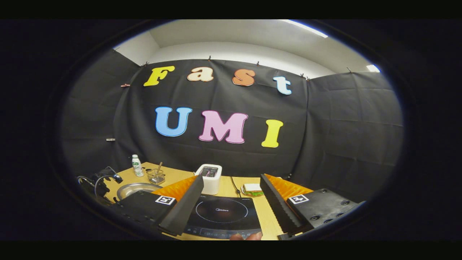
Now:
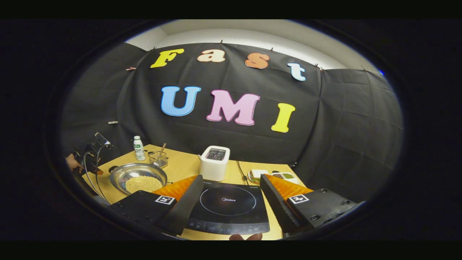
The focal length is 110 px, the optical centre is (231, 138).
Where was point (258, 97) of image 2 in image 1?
[246, 116]
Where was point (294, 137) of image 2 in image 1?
[285, 151]
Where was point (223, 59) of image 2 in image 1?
[211, 78]
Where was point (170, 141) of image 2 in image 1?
[166, 159]
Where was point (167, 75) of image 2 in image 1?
[159, 95]
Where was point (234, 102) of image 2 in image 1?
[224, 122]
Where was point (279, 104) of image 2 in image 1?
[267, 121]
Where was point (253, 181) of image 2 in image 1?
[246, 194]
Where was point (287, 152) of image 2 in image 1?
[279, 165]
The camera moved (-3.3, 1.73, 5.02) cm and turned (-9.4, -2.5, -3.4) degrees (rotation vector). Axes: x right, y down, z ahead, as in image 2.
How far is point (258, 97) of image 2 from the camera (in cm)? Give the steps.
Match in image 1: (246, 116)
Lens distortion: too large to triangulate
Depth ≈ 76.7 cm
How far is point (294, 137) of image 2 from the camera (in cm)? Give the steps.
Match in image 1: (285, 151)
Lens distortion: too large to triangulate
Depth ≈ 86.4 cm
